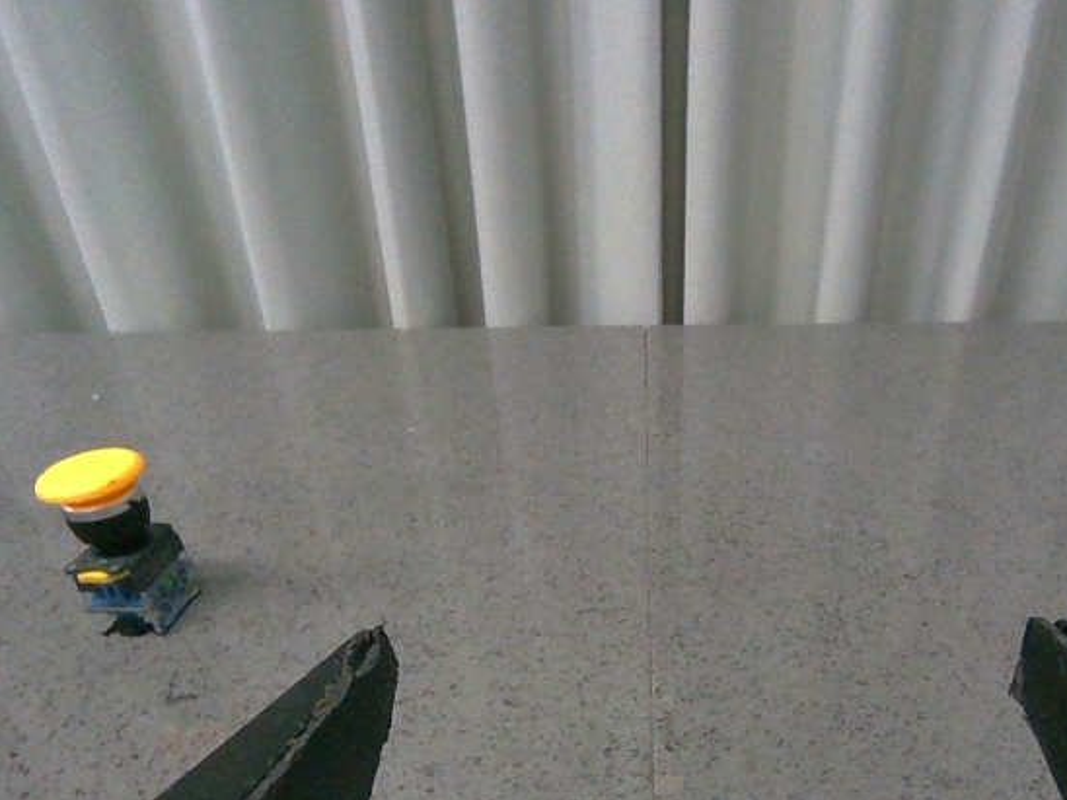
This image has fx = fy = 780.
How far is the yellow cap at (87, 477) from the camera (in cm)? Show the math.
Actual size ≈ 3.7 cm
Edges: (39, 477), (139, 477)
Size in pixels = 139 - 39 = 100 px
Depth = focal length × actual size / size in pixels = 780 × 3.7 / 100 = 28.9 cm
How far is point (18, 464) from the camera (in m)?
0.467
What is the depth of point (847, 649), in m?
0.325
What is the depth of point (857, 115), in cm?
59.6
